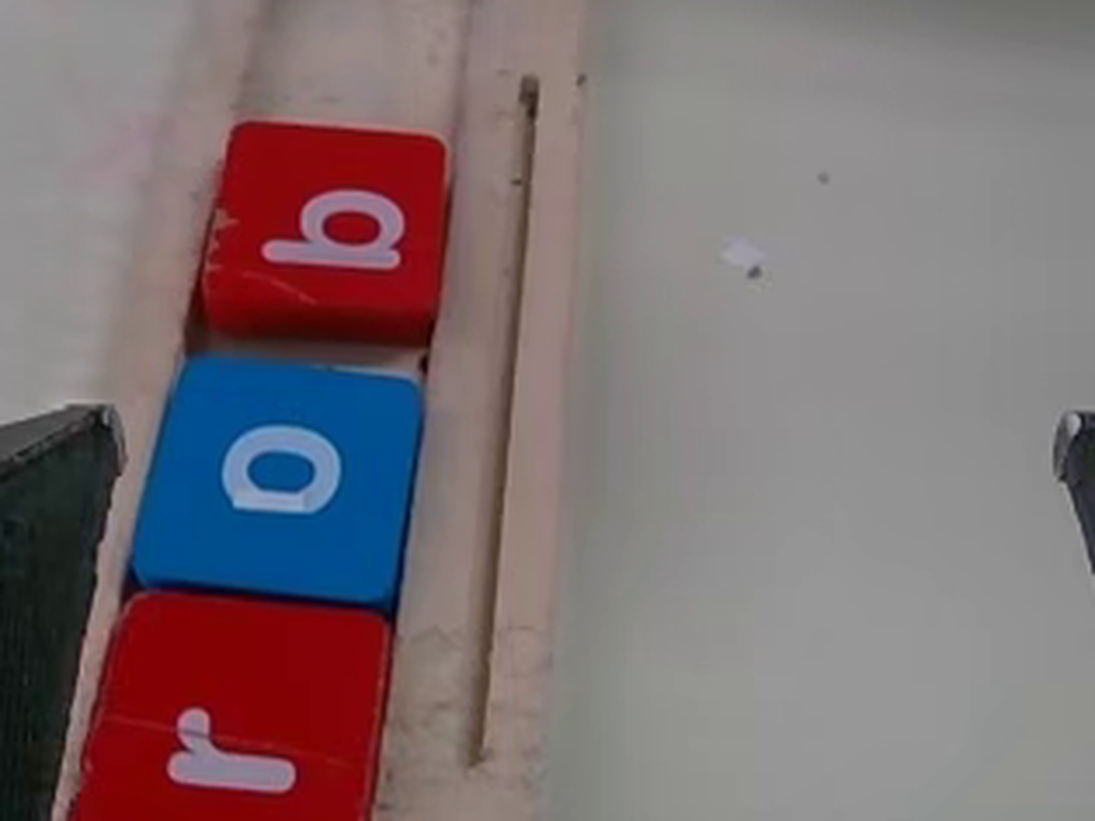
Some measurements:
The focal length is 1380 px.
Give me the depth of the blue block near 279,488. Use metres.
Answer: 0.163
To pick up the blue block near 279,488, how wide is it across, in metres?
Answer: 0.031
